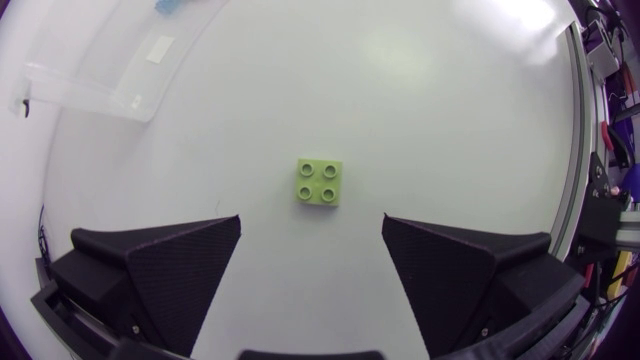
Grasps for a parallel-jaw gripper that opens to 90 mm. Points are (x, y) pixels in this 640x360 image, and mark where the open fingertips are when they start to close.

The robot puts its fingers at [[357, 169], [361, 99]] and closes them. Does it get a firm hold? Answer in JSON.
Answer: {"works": false, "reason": "misses"}

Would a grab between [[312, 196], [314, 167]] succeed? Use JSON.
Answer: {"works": false, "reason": "too_narrow"}

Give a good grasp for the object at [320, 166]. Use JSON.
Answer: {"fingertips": [[286, 178], [355, 185]]}

